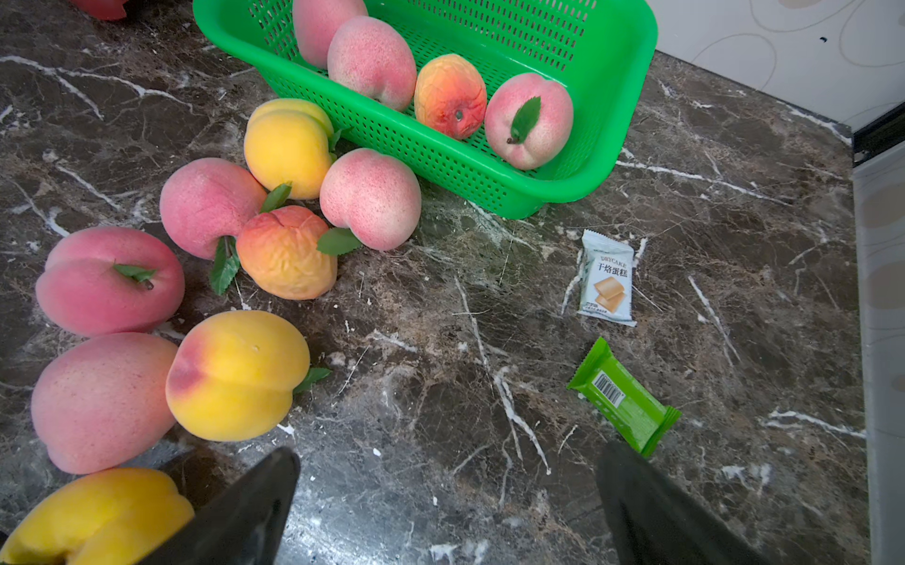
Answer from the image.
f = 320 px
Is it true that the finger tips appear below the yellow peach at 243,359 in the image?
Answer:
yes
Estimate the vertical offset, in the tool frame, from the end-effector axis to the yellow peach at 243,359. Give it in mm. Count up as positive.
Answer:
-42
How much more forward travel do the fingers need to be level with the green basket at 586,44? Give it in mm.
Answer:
363
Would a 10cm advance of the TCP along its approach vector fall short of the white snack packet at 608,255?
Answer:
yes
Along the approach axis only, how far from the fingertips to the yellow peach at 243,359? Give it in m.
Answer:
0.092
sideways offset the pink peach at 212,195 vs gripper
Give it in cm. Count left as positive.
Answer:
18.1
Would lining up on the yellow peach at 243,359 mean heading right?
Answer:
no
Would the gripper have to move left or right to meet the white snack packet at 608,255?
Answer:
right
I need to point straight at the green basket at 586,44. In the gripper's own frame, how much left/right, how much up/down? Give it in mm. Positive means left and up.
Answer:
(-147, 149)
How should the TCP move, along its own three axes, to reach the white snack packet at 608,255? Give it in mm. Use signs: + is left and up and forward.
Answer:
(-150, -30, 224)
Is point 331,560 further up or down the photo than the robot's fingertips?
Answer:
down
